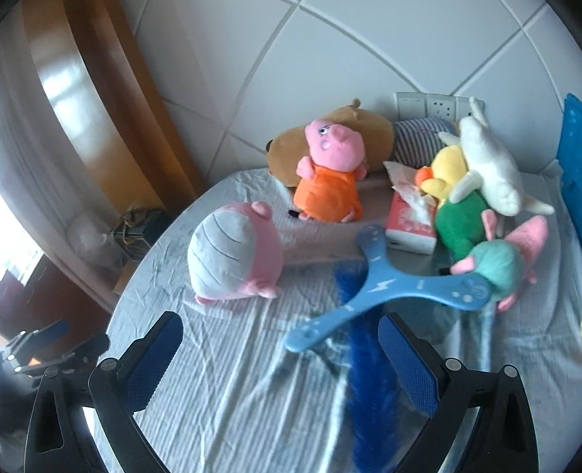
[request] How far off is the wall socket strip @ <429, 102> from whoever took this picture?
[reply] About 44 centimetres.
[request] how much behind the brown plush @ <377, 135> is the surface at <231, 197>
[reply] About 19 centimetres.
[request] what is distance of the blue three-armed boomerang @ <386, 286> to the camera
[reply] About 29 centimetres.
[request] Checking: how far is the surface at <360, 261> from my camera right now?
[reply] About 38 centimetres.
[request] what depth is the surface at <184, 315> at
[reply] About 39 centimetres.
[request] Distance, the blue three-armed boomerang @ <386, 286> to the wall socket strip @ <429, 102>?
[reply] About 48 centimetres.
